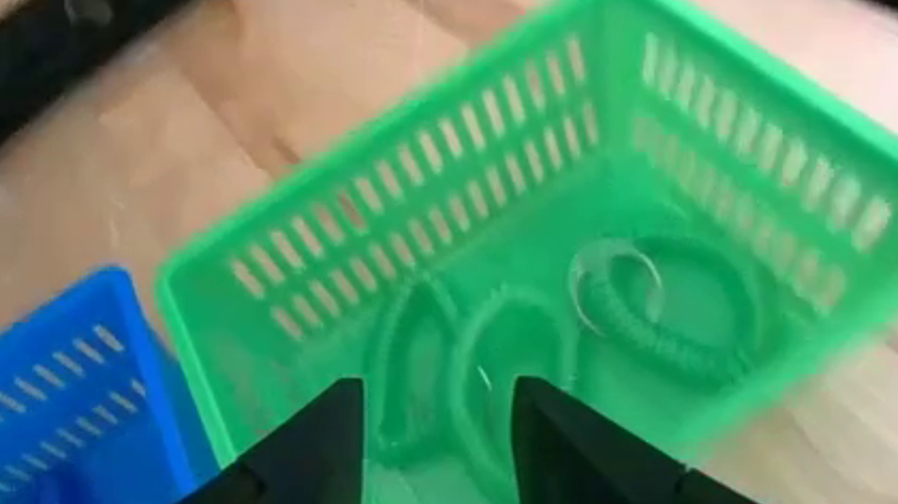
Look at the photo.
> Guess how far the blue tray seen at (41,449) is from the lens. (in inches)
Roughly 8.6 in
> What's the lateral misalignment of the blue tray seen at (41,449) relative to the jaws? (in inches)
Left: 4.6 in
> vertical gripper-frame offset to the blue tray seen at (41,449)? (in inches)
Down: 2.7 in
